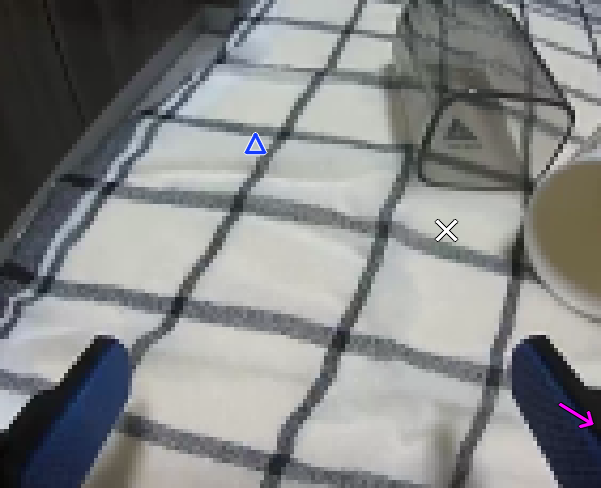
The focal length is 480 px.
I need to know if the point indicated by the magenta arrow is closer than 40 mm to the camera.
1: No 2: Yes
1

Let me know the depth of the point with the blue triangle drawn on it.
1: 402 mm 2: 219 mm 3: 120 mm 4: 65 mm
2

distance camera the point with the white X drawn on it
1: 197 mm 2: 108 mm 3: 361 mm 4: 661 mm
1

